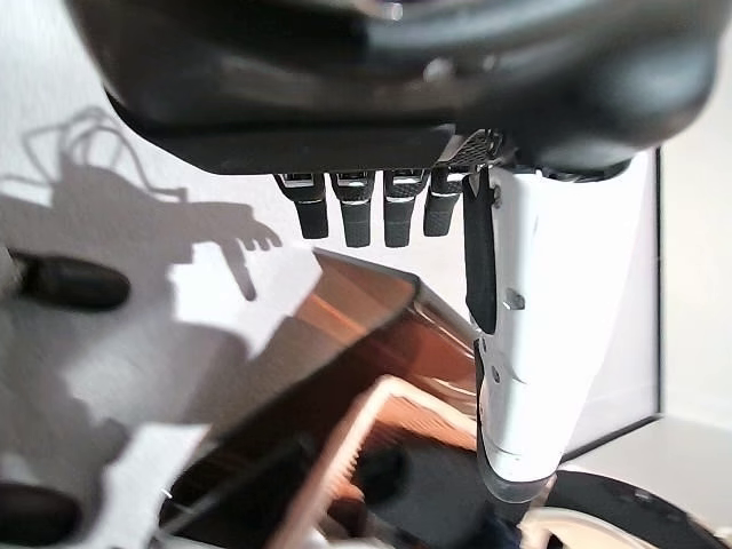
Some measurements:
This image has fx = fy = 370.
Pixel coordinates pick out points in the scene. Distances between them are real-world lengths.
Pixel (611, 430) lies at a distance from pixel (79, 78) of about 51.8 in.
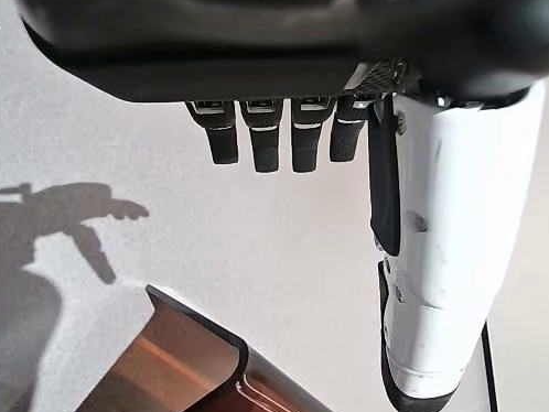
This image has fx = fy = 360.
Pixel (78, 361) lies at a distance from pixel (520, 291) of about 49.4 in.
